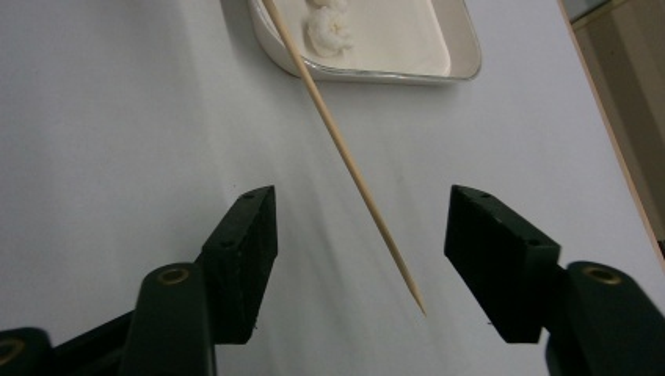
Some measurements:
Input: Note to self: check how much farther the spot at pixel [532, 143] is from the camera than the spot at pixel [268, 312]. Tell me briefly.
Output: Something like 140 millimetres.
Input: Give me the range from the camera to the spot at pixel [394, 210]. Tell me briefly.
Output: Somewhere near 164 millimetres.
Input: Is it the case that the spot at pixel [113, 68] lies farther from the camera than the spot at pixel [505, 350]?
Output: No
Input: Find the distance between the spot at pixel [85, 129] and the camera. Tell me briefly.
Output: About 104 millimetres.
